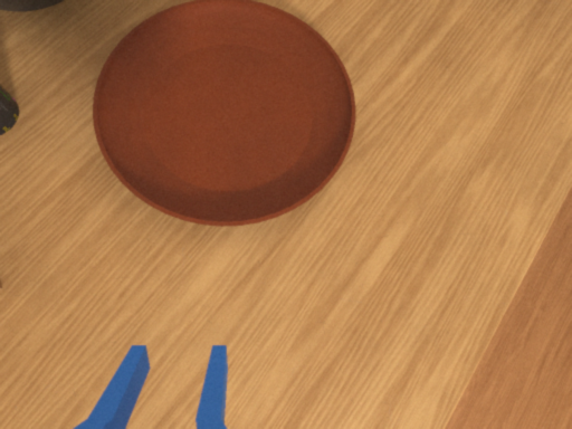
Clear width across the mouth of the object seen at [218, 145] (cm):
18.1
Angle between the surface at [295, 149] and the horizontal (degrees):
0
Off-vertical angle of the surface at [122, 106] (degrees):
67
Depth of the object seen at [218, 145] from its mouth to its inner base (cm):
1.6
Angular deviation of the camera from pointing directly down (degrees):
17
